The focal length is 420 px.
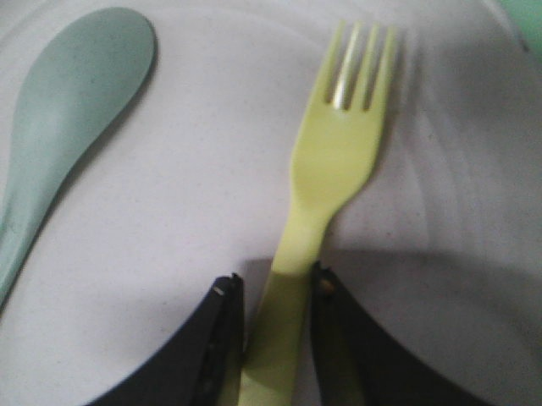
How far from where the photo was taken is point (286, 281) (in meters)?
0.123

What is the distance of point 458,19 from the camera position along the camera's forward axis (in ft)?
0.409

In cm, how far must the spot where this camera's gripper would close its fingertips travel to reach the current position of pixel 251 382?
2.4

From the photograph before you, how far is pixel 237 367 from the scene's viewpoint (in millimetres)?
103

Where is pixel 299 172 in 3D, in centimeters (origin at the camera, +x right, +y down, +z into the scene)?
(0.9, -0.6, 12.6)

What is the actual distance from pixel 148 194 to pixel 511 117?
0.370ft

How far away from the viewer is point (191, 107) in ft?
0.461

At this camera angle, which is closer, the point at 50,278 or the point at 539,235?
the point at 539,235

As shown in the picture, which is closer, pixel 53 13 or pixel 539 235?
pixel 539 235

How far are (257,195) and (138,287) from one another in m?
0.050

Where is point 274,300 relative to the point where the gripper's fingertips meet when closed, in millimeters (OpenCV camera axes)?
(-1, 0, 6)

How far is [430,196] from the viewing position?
0.127 meters

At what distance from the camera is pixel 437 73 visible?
0.408 feet

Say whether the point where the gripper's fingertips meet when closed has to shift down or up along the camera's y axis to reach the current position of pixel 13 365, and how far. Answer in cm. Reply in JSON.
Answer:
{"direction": "down", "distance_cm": 2.8}

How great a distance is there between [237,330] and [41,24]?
4.90 inches

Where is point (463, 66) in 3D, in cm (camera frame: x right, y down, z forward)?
(5.7, -3.7, 12.2)

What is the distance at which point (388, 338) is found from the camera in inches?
3.16

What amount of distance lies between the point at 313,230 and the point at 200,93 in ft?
0.197

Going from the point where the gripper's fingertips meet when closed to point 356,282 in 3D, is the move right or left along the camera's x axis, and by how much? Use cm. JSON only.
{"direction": "right", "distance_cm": 2.4}

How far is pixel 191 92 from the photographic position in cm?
14.1

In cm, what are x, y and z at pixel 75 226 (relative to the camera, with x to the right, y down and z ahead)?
(-6.6, 1.1, 14.5)

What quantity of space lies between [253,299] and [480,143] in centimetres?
8.2

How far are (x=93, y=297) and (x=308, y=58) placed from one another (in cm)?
10.7

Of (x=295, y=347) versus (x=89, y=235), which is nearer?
(x=295, y=347)

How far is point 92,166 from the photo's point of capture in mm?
145
